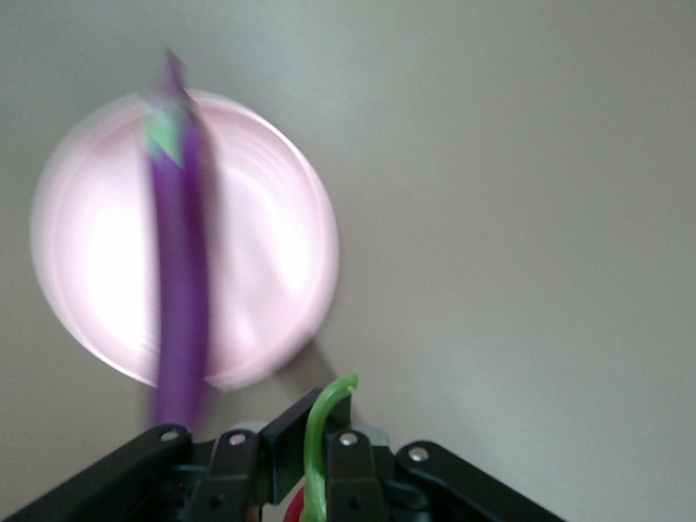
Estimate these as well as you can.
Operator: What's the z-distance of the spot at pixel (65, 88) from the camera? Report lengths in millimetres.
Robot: Approx. 308 millimetres.
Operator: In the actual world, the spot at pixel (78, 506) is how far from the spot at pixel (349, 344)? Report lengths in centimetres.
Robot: Approx. 23.3 centimetres.
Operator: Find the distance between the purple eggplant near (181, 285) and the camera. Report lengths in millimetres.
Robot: Approx. 255 millimetres.
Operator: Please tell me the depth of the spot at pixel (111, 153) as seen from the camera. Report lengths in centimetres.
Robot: Approx. 29.1 centimetres.
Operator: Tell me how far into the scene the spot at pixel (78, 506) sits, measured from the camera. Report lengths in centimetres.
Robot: Approx. 8.8 centimetres.
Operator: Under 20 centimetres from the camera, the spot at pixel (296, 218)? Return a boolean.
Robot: False
